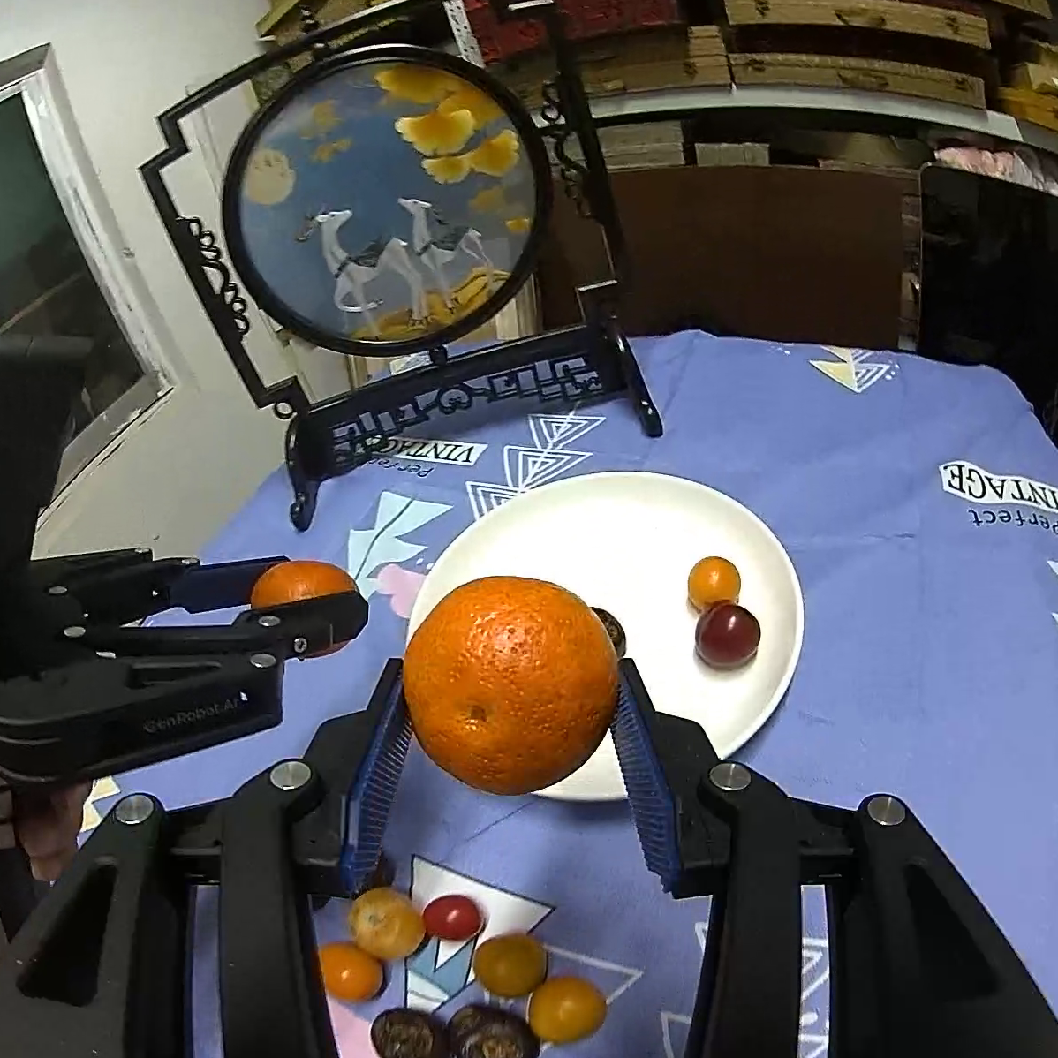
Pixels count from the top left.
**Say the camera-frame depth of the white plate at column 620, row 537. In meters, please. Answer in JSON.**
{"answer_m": 0.409}

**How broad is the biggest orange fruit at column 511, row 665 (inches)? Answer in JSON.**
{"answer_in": 1.6}

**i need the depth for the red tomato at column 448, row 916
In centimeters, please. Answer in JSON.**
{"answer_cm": 22.9}

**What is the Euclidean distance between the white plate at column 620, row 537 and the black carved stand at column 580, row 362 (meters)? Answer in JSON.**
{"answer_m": 0.219}

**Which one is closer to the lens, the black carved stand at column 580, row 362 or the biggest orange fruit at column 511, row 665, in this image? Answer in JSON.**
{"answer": "biggest orange fruit"}

